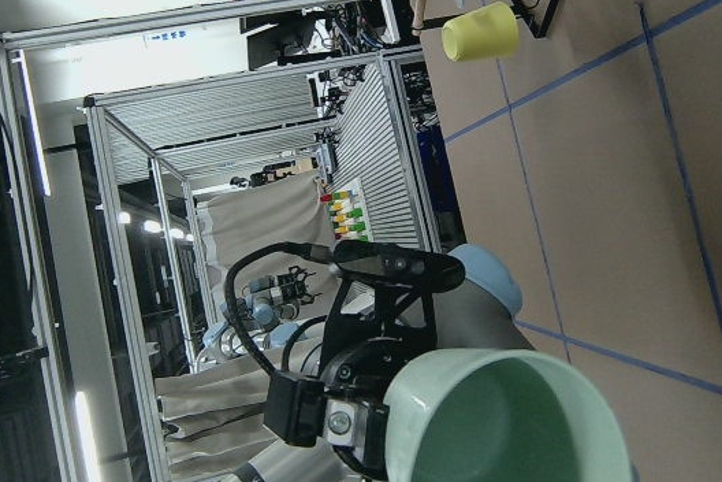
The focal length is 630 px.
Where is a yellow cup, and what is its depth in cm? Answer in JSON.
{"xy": [483, 32], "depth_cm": 83.6}
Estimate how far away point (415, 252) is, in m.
0.41
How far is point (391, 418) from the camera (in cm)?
31.2
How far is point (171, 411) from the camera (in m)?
1.75
